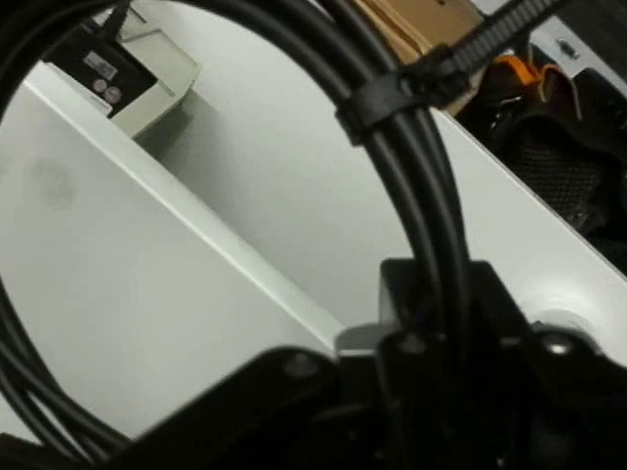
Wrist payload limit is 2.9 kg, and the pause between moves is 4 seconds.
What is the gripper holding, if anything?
The gripper doesn't appear to be holding anything.
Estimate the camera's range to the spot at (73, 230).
Approximately 29.9 centimeters.
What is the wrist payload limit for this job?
2.9 kg
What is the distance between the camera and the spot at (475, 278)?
I'd say 16.3 centimeters.
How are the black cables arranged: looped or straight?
Looped and bundled together
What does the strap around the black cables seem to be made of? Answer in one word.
Plastic
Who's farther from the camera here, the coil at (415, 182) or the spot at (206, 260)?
It's the spot at (206, 260).
